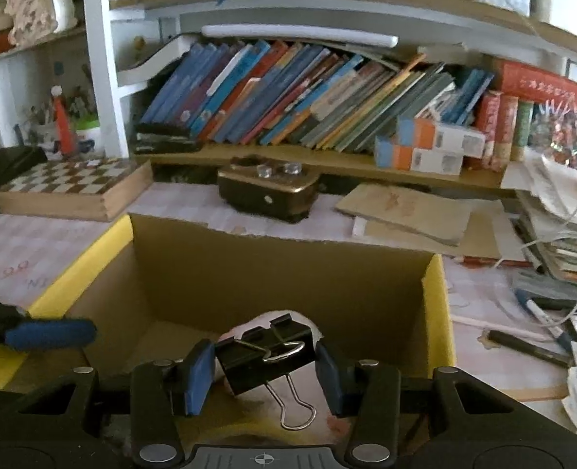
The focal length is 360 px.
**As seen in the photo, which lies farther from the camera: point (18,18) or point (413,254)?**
point (18,18)

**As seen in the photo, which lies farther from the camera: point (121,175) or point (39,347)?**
point (121,175)

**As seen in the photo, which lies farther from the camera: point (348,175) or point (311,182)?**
point (348,175)

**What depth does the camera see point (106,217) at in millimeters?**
about 487 mm

